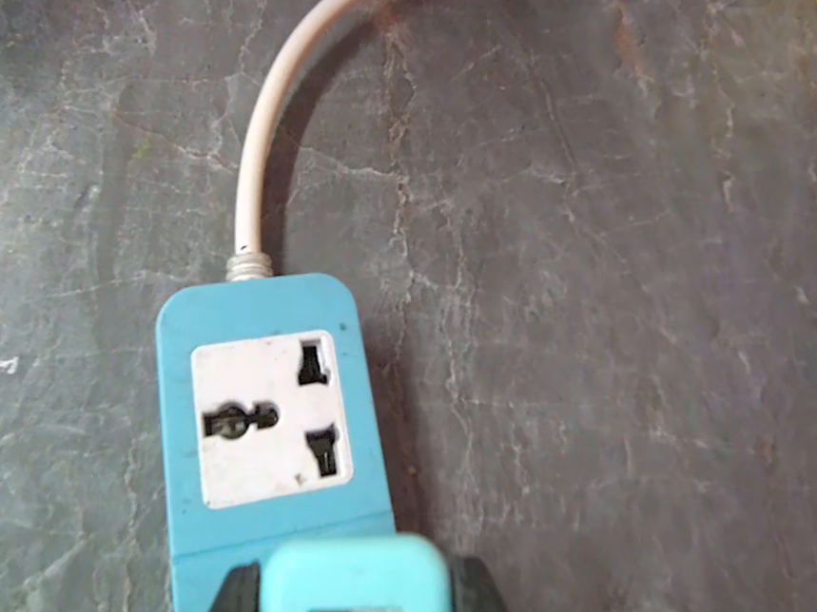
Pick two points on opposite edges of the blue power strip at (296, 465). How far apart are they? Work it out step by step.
Real span ~ 4.8 cm
Edge pixels: (165, 476), (382, 458)
Span in pixels = sqrt((382 - 165)**2 + (476 - 458)**2) = 218 px
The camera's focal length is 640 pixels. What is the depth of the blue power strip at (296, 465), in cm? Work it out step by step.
Distance = focal length * real span / span in pixels = 640 * 4.8 / 218 = 14.1 cm
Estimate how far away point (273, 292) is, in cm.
15.7
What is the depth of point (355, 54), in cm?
22.8
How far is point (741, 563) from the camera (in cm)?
18.9
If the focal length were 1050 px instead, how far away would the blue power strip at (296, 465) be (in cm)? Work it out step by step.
Distance = focal length * real span / span in pixels = 1050 * 4.8 / 218 = 23.1 cm
